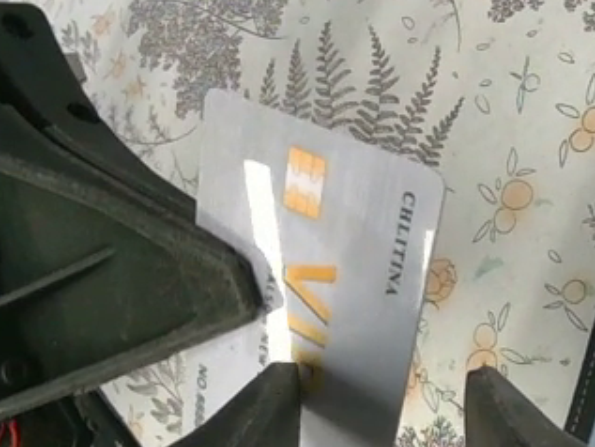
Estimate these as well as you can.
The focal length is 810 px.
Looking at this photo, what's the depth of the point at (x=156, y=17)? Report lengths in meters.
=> approx. 0.498 meters
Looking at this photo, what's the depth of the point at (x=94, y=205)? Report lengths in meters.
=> approx. 0.169 meters
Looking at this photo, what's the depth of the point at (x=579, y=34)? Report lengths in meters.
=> approx. 0.280 meters
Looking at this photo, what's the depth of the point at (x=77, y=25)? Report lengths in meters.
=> approx. 0.573 meters
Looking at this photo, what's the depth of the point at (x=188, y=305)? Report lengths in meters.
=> approx. 0.159 meters
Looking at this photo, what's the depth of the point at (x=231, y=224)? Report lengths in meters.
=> approx. 0.156 meters
